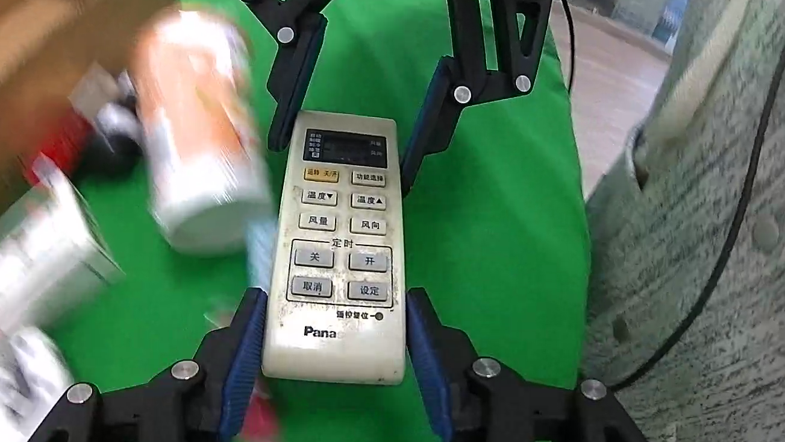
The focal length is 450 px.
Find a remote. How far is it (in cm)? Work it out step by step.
Position in the image: (339, 245)
Endpoints: (276, 242), (403, 255)
Size in pixels = √((403 − 276)² + (255 − 242)²) = 128 px
Physical size ≈ 3.5 cm
Distance = focal length × physical size / size in pixels = 450 × 3.5 / 128 = 12.3 cm
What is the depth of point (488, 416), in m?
0.06
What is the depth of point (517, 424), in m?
0.06
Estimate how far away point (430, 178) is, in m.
0.22
